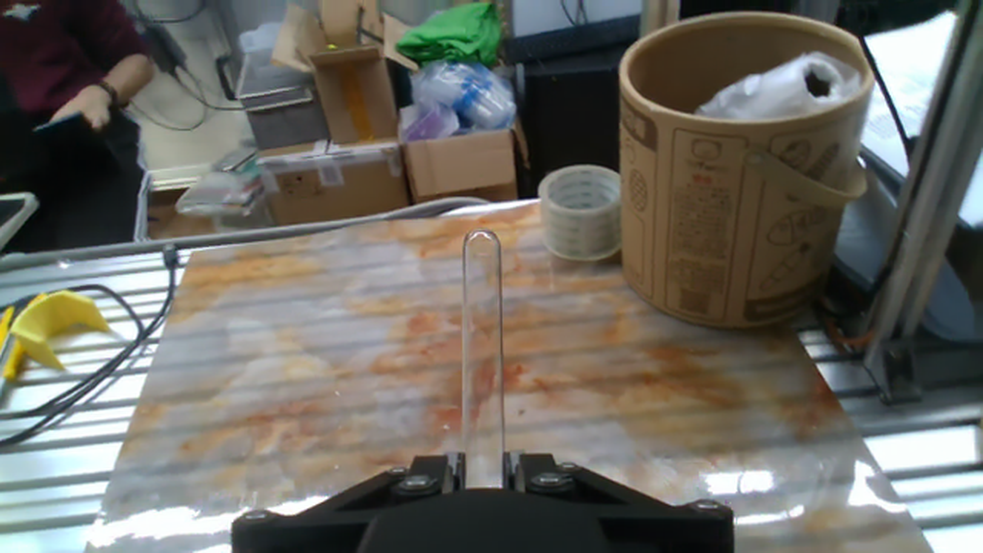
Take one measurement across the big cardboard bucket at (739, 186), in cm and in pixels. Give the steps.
Actual size ≈ 19.5 cm
Edge pixels: (621, 169), (862, 169)
Size in pixels = 862 - 621 = 241 px
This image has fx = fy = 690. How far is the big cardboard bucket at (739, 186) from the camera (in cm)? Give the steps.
Distance = focal length · actual size / size in pixels = 690 · 19.5 / 241 = 55.8 cm
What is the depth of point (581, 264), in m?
0.74
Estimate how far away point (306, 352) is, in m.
0.68
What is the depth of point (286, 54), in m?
2.01
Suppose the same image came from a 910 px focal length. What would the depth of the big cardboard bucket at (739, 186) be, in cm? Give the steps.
Distance = focal length · actual size / size in pixels = 910 · 19.5 / 241 = 73.6 cm
